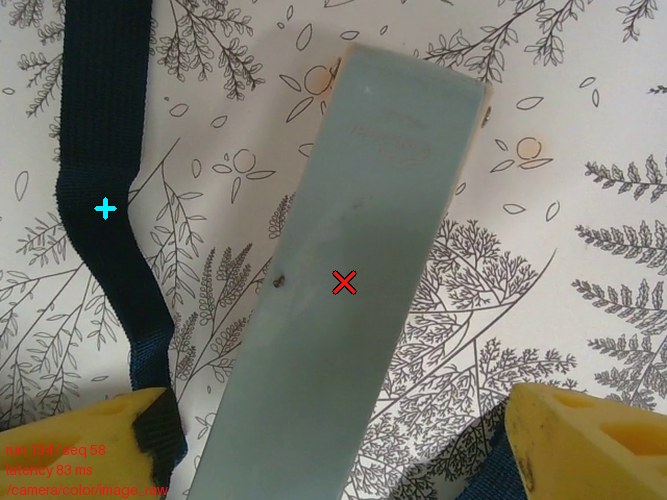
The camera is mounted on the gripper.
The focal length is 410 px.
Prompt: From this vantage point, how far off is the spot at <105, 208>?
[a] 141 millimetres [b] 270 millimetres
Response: [a]

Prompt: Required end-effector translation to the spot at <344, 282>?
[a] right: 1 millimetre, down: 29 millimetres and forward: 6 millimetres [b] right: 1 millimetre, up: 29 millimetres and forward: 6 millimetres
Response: [b]

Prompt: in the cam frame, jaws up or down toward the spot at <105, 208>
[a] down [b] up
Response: [b]

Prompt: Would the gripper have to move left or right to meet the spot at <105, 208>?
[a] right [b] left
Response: [b]

